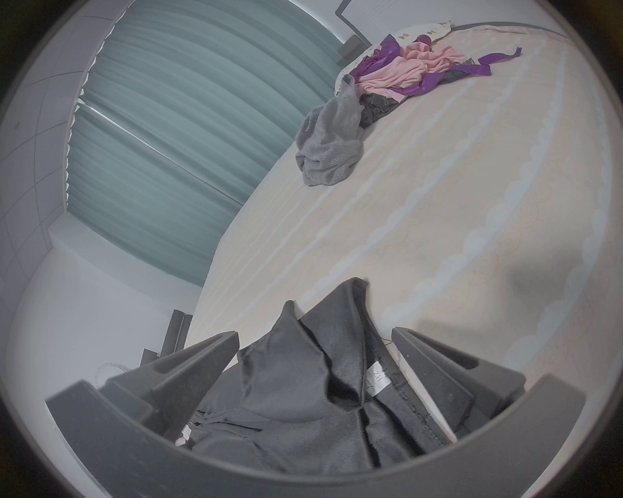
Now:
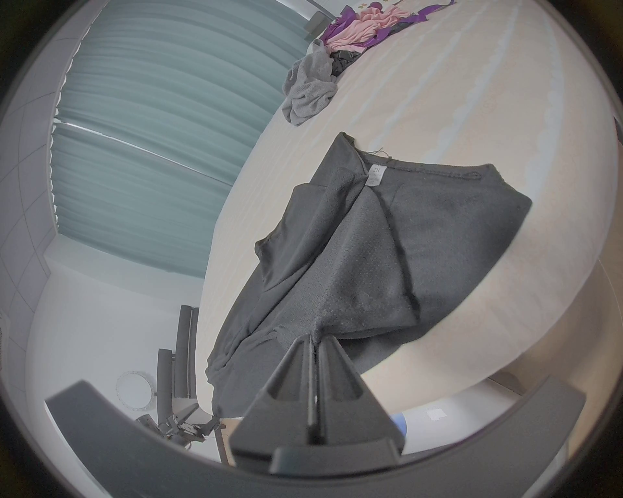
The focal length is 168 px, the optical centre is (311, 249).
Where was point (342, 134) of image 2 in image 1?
[351, 285]
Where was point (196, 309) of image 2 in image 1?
[188, 317]
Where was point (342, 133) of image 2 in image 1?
[351, 282]
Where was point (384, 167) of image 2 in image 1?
[387, 380]
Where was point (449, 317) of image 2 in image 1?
out of view
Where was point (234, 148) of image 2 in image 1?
[247, 165]
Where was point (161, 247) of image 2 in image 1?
[163, 248]
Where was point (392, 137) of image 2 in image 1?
[417, 330]
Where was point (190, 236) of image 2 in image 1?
[193, 244]
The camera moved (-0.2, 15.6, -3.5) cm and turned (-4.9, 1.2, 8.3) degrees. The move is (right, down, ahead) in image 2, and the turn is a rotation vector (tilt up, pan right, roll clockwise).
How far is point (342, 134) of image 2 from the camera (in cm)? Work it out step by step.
Same point in image 1: (351, 285)
Lens distortion: too large to triangulate
Estimated depth ≈ 18.5 cm
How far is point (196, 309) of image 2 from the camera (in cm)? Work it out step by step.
Same point in image 1: (188, 317)
Lens distortion: too large to triangulate
Estimated depth ≈ 193.4 cm
